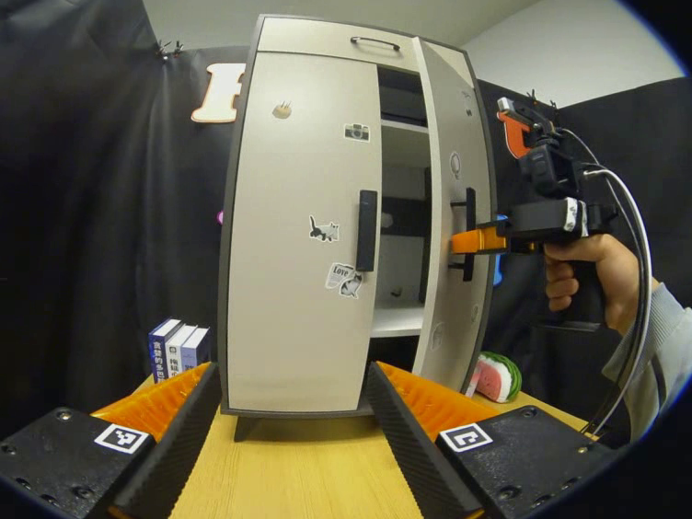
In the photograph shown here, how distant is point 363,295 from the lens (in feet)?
1.628

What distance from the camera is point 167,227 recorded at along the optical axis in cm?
78.8

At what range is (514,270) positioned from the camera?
92.7 cm

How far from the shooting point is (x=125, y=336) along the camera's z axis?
0.703m

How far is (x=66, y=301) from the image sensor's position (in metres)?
0.430

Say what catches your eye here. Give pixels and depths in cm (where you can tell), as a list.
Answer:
- watermelon-slice toy (496,377): 65.5 cm
- wooden table (294,478)

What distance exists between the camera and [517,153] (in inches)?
34.03

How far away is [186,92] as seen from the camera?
2.423 ft

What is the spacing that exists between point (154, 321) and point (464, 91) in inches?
44.43

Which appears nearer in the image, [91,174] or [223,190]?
[91,174]

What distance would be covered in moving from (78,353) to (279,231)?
24.37 inches

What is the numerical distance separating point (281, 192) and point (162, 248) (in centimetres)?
58.9

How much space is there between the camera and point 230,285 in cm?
44.1

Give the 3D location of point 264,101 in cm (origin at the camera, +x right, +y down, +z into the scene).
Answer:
(-13.1, -31.0, 42.7)

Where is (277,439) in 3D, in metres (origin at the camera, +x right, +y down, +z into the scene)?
(-0.129, 0.466, 0.536)

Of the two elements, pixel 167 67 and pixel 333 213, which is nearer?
pixel 333 213

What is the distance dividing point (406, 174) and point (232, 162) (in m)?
0.494

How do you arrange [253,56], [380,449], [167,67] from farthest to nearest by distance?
[167,67], [380,449], [253,56]
